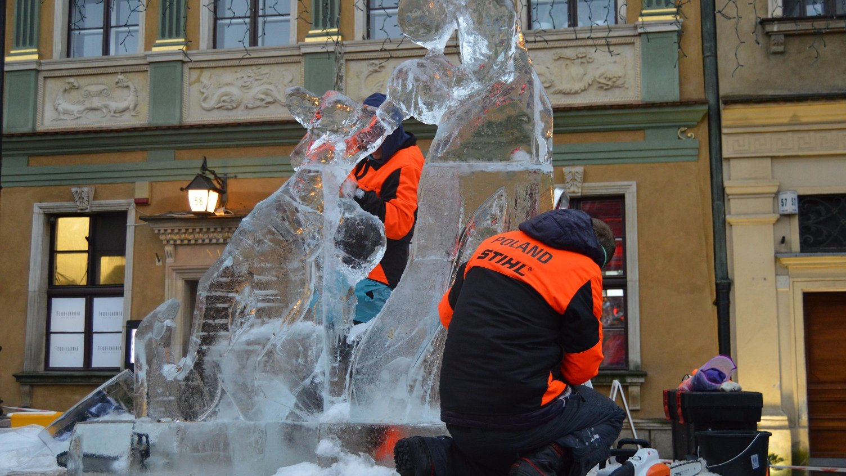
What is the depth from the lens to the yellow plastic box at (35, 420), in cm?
691.4
